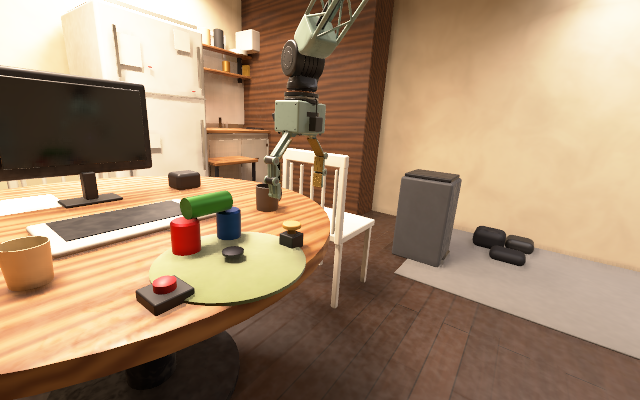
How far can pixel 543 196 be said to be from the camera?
8.888ft

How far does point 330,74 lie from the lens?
10.741 feet

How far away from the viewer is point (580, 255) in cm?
263.0

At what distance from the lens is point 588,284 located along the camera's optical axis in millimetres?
2169

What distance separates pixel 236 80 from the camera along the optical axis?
4006mm

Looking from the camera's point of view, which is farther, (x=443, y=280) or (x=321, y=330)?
(x=443, y=280)

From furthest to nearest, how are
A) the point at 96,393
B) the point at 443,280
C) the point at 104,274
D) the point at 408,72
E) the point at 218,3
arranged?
the point at 218,3, the point at 408,72, the point at 443,280, the point at 96,393, the point at 104,274

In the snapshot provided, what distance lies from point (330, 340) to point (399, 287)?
0.737m

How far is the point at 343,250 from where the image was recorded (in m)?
2.541

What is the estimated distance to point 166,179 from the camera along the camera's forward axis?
154.4 cm

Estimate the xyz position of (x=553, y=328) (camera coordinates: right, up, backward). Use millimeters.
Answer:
(1352, -744, -1652)

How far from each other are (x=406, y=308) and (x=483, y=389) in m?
0.578

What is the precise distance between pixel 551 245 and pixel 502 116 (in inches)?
52.33

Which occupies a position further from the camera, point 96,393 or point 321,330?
point 321,330

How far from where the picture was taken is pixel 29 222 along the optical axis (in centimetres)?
87.0

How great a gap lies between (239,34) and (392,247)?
3.384 m

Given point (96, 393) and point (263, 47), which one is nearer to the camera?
point (96, 393)

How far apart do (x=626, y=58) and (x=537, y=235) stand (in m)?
1.586

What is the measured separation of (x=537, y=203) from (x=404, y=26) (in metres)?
2.304

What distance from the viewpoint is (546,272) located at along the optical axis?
2.322 m

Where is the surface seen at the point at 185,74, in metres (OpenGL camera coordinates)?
(-1.247, 1.163, -2.644)

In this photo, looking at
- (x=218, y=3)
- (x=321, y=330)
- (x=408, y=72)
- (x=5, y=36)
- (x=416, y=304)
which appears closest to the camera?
(x=321, y=330)

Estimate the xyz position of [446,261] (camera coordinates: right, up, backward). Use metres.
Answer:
(1.071, -0.521, -2.415)
